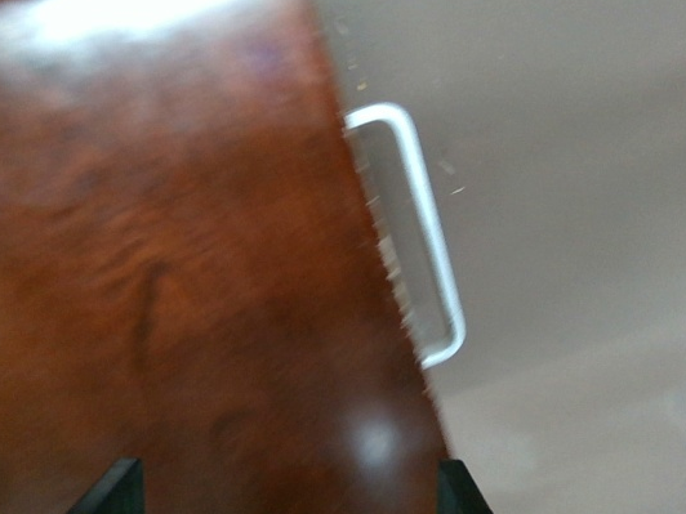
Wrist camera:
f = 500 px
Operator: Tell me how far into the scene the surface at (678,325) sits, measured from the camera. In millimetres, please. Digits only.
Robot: 540
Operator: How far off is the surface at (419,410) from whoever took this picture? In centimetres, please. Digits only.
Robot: 26.7
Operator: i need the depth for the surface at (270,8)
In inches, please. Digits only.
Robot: 7.5
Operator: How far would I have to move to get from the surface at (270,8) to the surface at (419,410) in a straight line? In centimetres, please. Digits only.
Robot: 20.4
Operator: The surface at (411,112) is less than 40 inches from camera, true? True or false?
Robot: true
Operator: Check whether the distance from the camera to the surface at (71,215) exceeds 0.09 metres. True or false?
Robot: true
